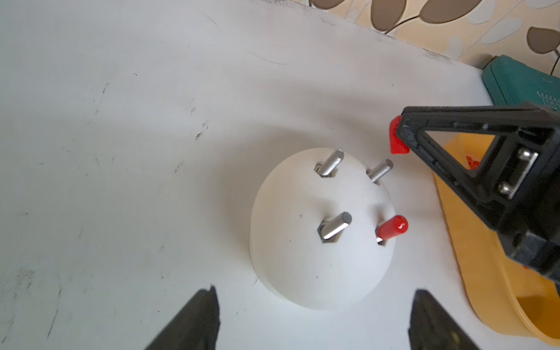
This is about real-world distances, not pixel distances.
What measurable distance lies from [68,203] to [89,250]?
0.131 feet

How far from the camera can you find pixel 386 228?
185 millimetres

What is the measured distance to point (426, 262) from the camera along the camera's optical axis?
33.1cm

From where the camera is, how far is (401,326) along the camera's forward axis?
11.56 inches

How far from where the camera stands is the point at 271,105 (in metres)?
0.35

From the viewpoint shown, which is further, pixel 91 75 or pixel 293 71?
pixel 293 71

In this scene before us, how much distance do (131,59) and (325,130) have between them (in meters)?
0.23

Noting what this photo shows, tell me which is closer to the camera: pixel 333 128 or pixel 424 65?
pixel 333 128

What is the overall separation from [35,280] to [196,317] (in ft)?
0.68

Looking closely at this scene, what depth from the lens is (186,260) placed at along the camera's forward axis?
0.26 metres

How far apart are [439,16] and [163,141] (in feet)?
1.73

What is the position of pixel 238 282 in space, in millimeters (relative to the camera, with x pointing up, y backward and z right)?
(-85, -266, -34)

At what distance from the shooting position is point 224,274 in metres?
0.27

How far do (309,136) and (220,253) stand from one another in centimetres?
16.1

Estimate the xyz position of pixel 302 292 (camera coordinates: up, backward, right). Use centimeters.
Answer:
(-7.4, -20.4, 1.7)

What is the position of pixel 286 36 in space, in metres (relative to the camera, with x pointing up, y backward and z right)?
(0.193, -0.412, 0.011)

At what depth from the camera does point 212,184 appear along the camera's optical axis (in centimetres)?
29.3

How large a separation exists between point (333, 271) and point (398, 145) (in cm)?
9.1

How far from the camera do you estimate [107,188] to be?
10.43 inches

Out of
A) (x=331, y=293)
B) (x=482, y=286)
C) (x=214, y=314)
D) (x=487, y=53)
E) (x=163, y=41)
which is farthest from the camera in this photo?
(x=487, y=53)

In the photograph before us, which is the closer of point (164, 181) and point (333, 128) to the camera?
point (164, 181)

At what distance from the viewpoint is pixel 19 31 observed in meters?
0.30

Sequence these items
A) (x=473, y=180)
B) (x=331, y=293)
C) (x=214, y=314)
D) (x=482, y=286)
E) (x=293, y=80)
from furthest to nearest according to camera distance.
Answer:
(x=293, y=80) > (x=482, y=286) > (x=331, y=293) > (x=473, y=180) > (x=214, y=314)
